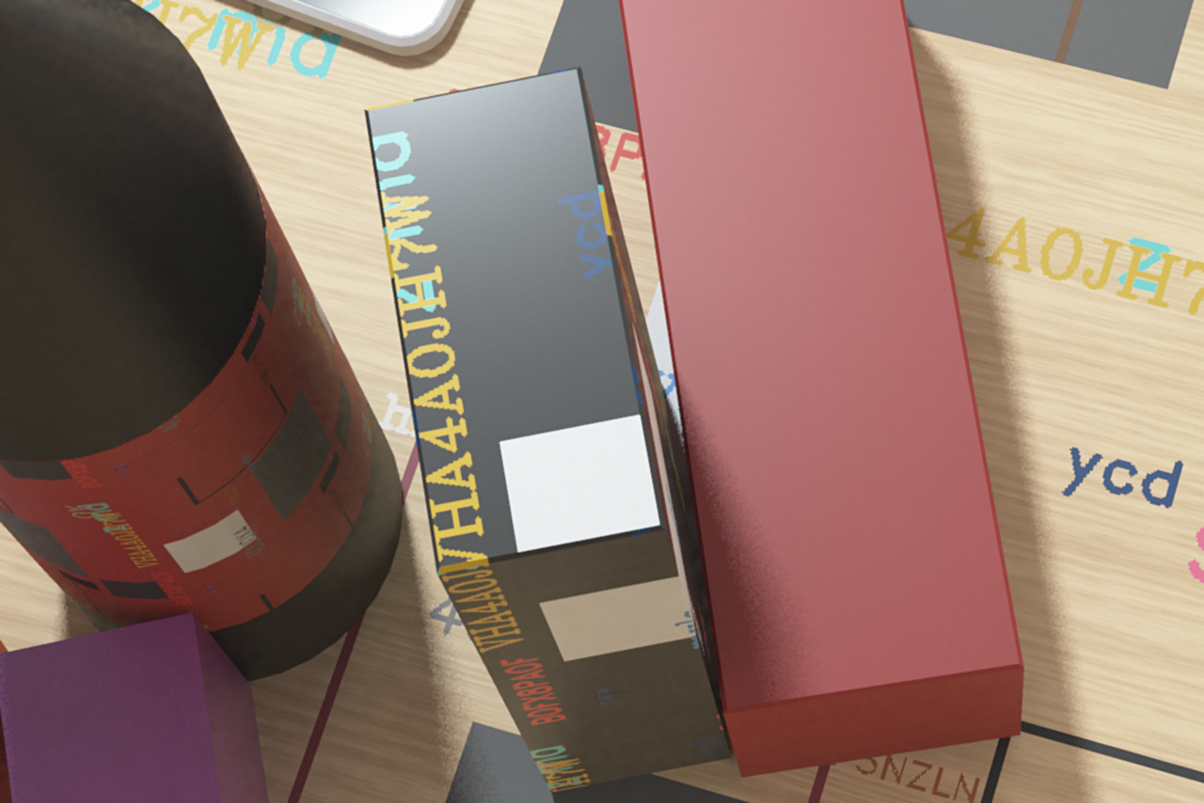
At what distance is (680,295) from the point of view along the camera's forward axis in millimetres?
678

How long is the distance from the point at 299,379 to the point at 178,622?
0.231 feet

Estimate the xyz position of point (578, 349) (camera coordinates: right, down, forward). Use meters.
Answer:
(-0.004, -0.009, 0.562)

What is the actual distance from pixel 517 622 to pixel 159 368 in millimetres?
78

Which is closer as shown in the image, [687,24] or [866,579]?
[866,579]

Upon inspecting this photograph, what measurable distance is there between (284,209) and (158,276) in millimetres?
213

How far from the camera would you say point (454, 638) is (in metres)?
0.717

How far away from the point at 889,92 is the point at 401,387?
0.130 meters

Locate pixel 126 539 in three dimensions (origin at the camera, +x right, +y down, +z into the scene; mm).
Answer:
(-88, 26, 621)

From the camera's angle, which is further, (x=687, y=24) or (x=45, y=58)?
(x=687, y=24)

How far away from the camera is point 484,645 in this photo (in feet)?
1.952

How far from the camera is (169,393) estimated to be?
1.871 feet

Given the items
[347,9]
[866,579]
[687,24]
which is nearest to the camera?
[866,579]

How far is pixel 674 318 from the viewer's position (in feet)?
2.221

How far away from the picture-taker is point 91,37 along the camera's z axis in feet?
1.739

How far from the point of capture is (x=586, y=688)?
0.632 meters

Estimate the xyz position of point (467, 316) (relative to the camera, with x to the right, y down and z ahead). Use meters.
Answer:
(-0.023, -0.014, 0.566)

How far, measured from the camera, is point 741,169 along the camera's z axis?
0.686 m

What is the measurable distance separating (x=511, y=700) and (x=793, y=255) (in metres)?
0.113

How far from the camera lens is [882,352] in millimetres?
670

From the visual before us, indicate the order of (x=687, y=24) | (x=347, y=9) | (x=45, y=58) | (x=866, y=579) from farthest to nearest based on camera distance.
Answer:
(x=347, y=9) → (x=687, y=24) → (x=866, y=579) → (x=45, y=58)

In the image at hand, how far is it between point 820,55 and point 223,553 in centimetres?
16.4

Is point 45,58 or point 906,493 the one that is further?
point 906,493
